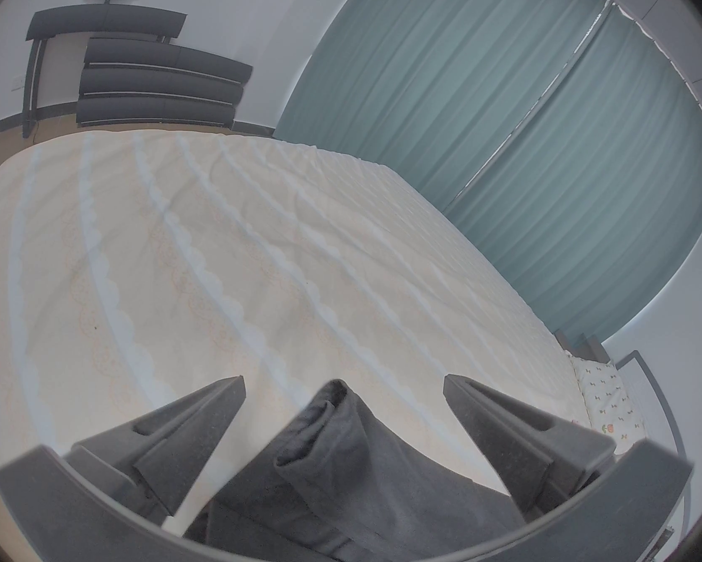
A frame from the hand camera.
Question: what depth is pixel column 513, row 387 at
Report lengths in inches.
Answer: Roughly 13.4 inches from the viewpoint.

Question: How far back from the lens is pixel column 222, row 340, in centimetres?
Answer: Looks like 14.2 centimetres.

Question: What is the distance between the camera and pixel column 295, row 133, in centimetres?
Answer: Approximately 174.9 centimetres.

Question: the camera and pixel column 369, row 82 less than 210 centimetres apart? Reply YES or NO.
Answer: YES

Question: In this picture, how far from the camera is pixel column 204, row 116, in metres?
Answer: Close to 1.176 metres.

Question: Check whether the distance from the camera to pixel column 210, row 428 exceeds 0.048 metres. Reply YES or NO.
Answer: YES

